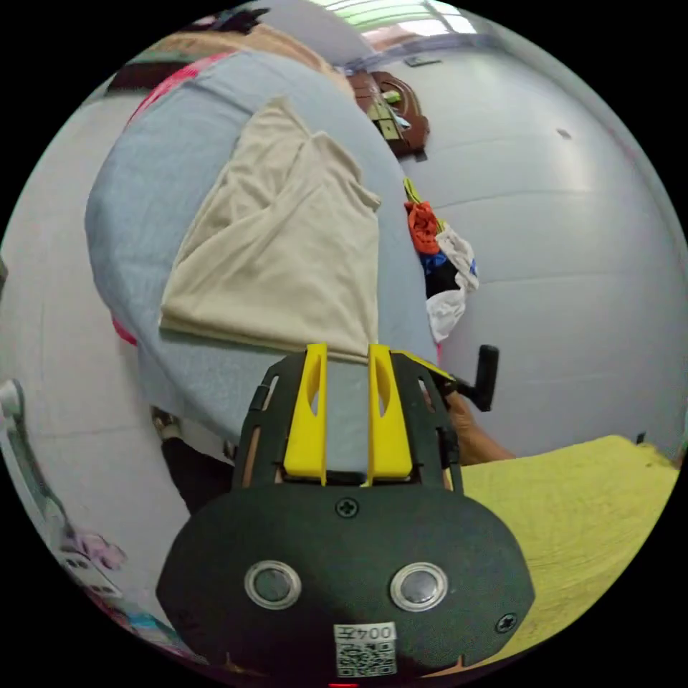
Checking: how far is the spot at x=405, y=443 from my camera right now? [millimeters]

About 68 millimetres

does the spot at x=251, y=263 exceed 300 millimetres in distance from the camera

No

what's the real distance the spot at x=452, y=218 to the spot at x=297, y=193
[millimeters]

About 1240 millimetres

How far from the spot at x=198, y=340 is the spot at x=405, y=443? [millimeters]

About 161 millimetres

is the spot at x=198, y=340 closer than 97 millimetres to the camera

No

Is the spot at x=421, y=278 less than 1000 millimetres away from where the picture was taken?

Yes

